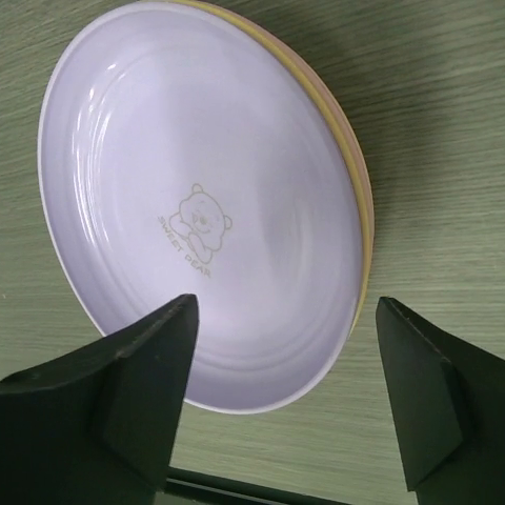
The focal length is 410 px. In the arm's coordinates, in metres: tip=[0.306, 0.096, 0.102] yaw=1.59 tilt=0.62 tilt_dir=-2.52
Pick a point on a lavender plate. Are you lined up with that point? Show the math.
Lavender plate: at (207, 189)
Spot straight below the gripper: (346, 231)
Gap right in the picture ≈ -0.074 m
Gap up in the picture ≈ 0.020 m
Picture right, in the arm's axes = (cos(yaw), sin(yaw)) = (cos(1.59), sin(1.59)) = (-0.019, 1.000)
Picture up, in the arm's axes = (-sin(yaw), cos(yaw)) = (-1.000, -0.019)
Move = gap right * picture right + gap up * picture up = -0.074 * (-0.019, 1.000) + 0.020 * (-1.000, -0.019) = (-0.019, -0.074) m
Goal = tip + move = (0.306, 0.096) + (-0.019, -0.074) = (0.287, 0.022) m
Distance to move = sqrt((-0.019)^2 + (-0.074)^2) = 0.076 m
Lined up (within 0.02 m)? 0.076 >= 0.02, so no
